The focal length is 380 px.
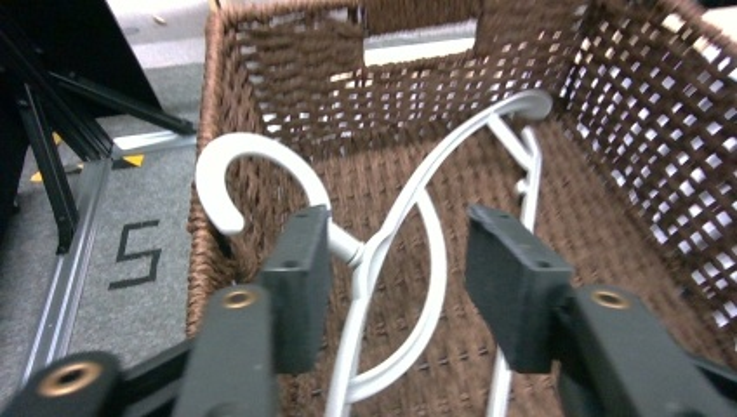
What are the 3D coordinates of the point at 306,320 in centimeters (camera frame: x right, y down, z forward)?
(-1.2, 2.3, 7.6)

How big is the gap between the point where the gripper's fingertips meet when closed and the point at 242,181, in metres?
0.114

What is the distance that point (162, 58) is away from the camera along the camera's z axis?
1582mm

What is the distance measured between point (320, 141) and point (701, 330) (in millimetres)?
279

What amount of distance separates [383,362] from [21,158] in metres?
1.411

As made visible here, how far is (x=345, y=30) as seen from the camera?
0.788 feet

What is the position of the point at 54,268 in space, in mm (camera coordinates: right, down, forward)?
(-862, 164, 1029)

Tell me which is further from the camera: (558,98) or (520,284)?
(558,98)

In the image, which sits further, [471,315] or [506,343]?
[471,315]

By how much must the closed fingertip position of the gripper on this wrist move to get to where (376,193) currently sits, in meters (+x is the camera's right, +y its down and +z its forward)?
(-0.004, -0.019, 0.168)

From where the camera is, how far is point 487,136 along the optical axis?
313mm

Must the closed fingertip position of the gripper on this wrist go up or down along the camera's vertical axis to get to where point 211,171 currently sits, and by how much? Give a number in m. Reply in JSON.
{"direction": "up", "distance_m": 0.023}

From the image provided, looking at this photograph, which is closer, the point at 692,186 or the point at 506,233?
the point at 506,233

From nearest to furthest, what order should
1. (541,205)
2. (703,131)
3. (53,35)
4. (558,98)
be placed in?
(703,131), (541,205), (558,98), (53,35)

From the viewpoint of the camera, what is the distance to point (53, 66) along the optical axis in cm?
103.9

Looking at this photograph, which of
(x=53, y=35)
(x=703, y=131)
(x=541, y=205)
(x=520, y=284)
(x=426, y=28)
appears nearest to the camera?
(x=520, y=284)

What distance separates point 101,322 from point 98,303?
5.9cm

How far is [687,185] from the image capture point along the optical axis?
8.77 inches

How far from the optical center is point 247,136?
173mm

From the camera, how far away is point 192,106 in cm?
139.9

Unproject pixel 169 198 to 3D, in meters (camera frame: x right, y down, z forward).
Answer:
(-0.617, -0.031, 1.165)

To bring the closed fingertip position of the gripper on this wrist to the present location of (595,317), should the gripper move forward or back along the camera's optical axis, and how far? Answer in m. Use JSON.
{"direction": "back", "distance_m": 0.052}

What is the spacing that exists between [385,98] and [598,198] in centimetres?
17.4

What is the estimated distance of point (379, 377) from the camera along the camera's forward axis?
0.621 feet

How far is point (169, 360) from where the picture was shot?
0.065 meters

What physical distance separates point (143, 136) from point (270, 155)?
135.0 cm

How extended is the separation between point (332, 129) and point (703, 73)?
22.9cm
